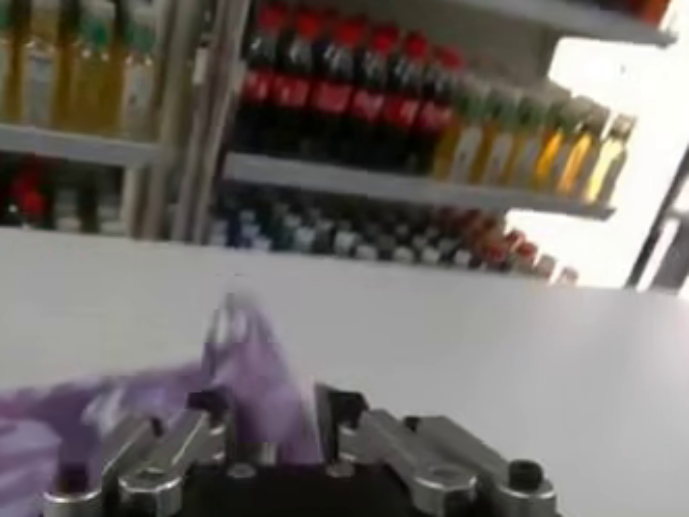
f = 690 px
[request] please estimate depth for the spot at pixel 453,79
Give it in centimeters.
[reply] Looks like 125.4 cm.
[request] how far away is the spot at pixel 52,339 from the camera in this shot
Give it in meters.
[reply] Close to 0.389 m.
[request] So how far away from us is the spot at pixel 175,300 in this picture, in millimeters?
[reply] The depth is 475 mm.
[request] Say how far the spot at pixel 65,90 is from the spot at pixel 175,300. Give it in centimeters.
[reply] roughly 65.2 cm
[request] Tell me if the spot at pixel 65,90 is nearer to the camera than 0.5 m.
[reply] no
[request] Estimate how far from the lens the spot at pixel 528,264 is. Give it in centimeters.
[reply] The spot at pixel 528,264 sits about 146.6 cm away.
